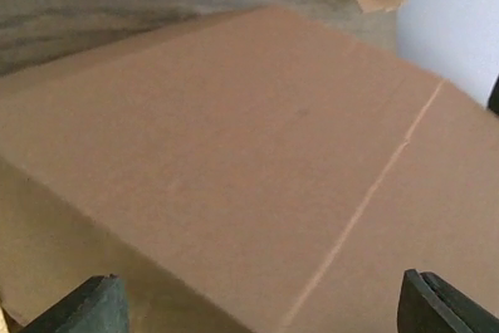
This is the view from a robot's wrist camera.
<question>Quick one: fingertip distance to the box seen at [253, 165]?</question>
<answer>1.8 inches.</answer>
